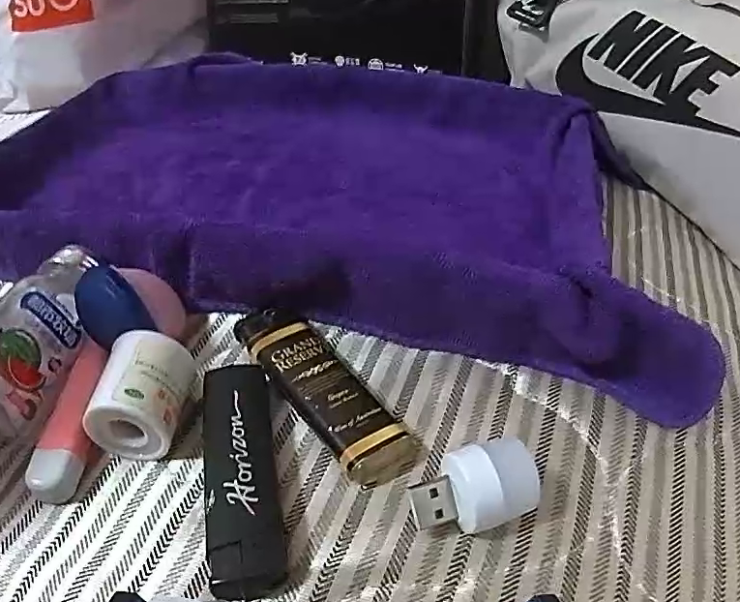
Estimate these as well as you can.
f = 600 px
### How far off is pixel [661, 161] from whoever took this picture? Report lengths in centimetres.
29.1 centimetres.

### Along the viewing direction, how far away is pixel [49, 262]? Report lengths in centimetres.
21.1 centimetres.

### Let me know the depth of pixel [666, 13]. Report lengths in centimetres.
27.3 centimetres.

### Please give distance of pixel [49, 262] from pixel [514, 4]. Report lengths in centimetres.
32.6 centimetres.

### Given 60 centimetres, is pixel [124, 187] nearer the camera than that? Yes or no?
Yes.

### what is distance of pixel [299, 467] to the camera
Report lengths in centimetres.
17.1 centimetres.

